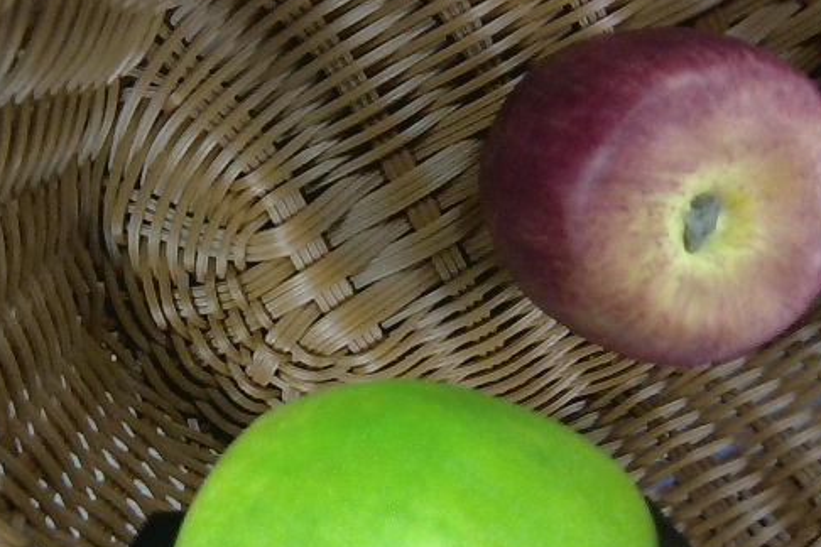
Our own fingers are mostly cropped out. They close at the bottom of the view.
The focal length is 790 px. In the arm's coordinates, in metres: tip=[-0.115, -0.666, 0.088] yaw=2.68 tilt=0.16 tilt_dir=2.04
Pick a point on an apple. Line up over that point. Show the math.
Apple: pixel (671, 179)
Going straight down, the gripper lands at: (342, 385)
Gap right in the image ≈ 0.059 m
Gap up in the image ≈ 0.068 m
Image right, in the arm's axes = (cos(yaw), sin(yaw)) = (cos(2.68), sin(2.68)) = (-0.895, 0.445)
Image up, in the arm's axes = (-sin(yaw), cos(yaw)) = (-0.445, -0.895)
Move = gap right · image right + gap up · image up = 0.059 · (-0.895, 0.445) + 0.068 · (-0.445, -0.895) = (-0.083, -0.035) m
New position = tip + move = (-0.115, -0.666) + (-0.083, -0.035) = (-0.198, -0.701) m
Length of the move = √((-0.083)² + (-0.035)²) = 0.090 m
Lined up before the move (within 0.02 m)? 0.090 ≥ 0.02, so no
